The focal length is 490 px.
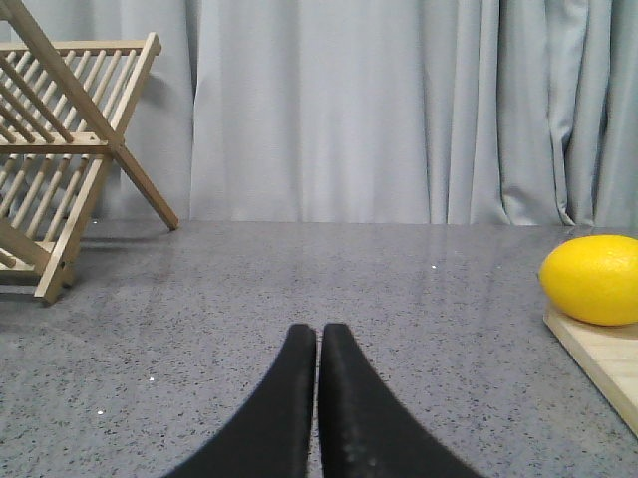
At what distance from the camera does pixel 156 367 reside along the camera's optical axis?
0.354 meters

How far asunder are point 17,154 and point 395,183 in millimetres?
501

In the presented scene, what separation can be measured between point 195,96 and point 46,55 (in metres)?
0.300

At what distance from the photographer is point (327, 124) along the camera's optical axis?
747 mm

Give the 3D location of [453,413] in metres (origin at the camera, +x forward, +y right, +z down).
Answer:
(0.300, 0.081, 0.118)

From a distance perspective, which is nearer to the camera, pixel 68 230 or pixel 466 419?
pixel 466 419

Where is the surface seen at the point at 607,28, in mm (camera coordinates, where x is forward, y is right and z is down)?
(651, 378, -251)

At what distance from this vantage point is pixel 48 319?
437 mm

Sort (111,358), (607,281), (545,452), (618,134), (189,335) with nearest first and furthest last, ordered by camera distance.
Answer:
(545,452) < (607,281) < (111,358) < (189,335) < (618,134)

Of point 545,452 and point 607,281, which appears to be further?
point 607,281

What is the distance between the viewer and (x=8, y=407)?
310mm

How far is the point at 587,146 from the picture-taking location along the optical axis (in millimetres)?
692

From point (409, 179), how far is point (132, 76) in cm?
40.7

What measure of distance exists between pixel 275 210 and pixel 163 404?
18.83 inches

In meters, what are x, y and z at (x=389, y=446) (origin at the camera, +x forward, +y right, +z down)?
(0.065, 0.009, 0.030)

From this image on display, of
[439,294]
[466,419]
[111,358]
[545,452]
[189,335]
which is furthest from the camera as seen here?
[439,294]

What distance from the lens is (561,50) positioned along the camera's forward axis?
66.2 cm

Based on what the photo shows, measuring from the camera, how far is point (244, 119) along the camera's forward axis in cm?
73.3

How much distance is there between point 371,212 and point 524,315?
354 millimetres

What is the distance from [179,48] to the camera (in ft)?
2.359

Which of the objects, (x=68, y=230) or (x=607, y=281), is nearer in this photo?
(x=607, y=281)

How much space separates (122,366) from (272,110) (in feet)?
1.527

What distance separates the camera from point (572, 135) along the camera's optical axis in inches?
27.34
